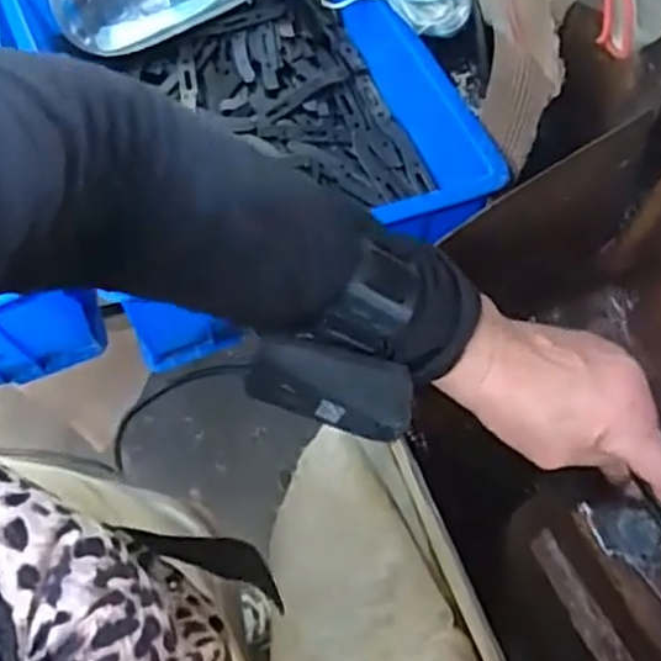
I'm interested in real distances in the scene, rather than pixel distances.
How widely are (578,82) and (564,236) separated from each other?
0.397ft

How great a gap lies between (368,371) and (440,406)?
25.2 centimetres

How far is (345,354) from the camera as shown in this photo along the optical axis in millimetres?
343

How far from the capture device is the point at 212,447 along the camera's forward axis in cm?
129.7

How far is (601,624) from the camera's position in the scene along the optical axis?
38.3 centimetres

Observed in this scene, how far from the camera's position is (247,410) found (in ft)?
4.209

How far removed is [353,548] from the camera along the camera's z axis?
1.670 feet

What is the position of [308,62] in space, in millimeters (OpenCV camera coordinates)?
(-21, -257, 722)

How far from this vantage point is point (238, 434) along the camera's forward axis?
129.4cm

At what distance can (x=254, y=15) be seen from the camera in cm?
72.4

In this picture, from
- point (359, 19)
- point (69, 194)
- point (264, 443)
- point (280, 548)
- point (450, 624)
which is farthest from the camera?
point (264, 443)

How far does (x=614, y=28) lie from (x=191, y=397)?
3.177 ft

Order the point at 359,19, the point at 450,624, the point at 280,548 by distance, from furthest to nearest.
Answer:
1. the point at 359,19
2. the point at 280,548
3. the point at 450,624

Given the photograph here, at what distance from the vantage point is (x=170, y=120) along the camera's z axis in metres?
0.283

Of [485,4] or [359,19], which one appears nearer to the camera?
[485,4]

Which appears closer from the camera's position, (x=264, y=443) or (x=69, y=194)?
(x=69, y=194)

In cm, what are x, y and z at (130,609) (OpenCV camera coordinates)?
(-5.0, 6.8, 20.1)

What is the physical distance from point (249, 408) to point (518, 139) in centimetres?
81.9

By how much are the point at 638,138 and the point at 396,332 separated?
21.9 cm

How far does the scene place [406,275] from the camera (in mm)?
357

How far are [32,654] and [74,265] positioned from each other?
163 mm

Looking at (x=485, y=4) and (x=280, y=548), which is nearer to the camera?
(x=485, y=4)

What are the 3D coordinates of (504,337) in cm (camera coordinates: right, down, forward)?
(8.7, 0.2, 39.0)
